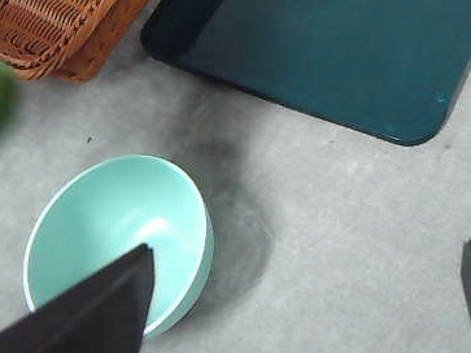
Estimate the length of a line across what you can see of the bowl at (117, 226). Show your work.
Real size: about 11.8 cm
Edges: (38, 219), (212, 262)
Size in the image = sqrt((212 - 38)^2 + (262 - 219)^2) = 179 px
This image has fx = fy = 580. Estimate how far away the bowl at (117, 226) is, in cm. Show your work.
Distance from the camera = focal length * real size / size in the image = 580 * 11.8 / 179 = 38.2 cm
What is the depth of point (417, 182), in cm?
38.9
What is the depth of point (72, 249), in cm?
39.2
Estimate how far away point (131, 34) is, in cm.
51.3
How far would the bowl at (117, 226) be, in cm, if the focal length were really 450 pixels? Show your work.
Distance from the camera = focal length * real size / size in the image = 450 * 11.8 / 179 = 29.7 cm
